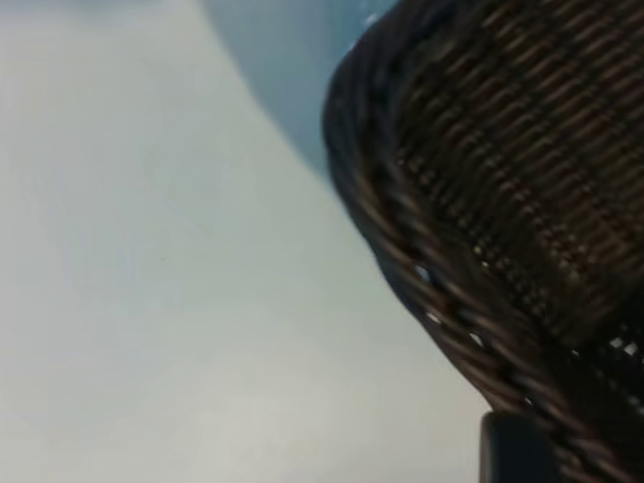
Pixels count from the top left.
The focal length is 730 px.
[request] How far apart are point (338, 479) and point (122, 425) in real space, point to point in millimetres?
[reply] 76
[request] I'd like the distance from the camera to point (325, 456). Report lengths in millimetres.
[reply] 253
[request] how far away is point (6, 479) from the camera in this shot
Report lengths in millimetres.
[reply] 229
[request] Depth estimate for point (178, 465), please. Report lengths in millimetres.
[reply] 241
